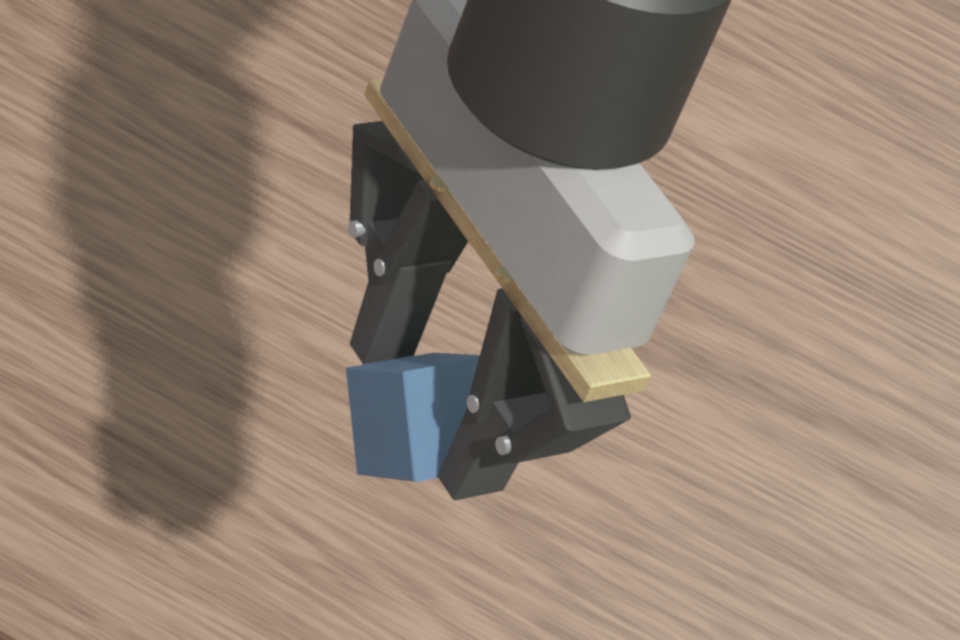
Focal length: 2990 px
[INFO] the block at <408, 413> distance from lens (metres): 0.775
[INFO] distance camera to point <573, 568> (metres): 1.026
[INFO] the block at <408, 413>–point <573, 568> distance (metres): 0.263
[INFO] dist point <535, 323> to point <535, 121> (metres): 0.058
